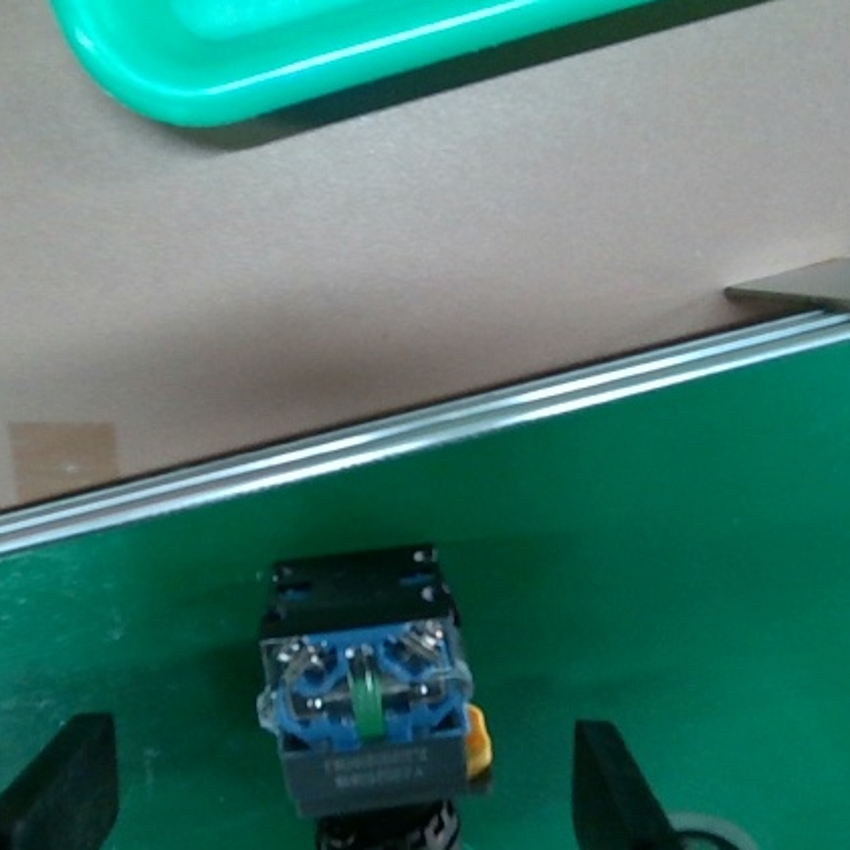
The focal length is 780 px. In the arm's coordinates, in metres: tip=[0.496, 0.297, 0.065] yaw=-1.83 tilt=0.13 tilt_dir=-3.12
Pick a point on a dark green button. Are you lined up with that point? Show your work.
Dark green button: at (368, 727)
Where the gripper would land: (351, 739)
Offset right in the image ≈ 0.004 m
Offset up in the image ≈ 0.022 m
Image right, in the arm's axes = (cos(yaw), sin(yaw)) = (cos(-1.83), sin(-1.83)) = (-0.256, -0.967)
Image up, in the arm's axes = (-sin(yaw), cos(yaw)) = (0.967, -0.256)
Move = offset right · image right + offset up · image up = 0.004 · (-0.256, -0.967) + 0.022 · (0.967, -0.256) = (0.020, -0.009) m
Goal = tip + move = (0.496, 0.297) + (0.020, -0.009) = (0.516, 0.288) m
Length of the move = √(0.020² + (-0.009)²) = 0.022 m
Lined up (within 0.02 m)? 0.022 ≥ 0.02, so no
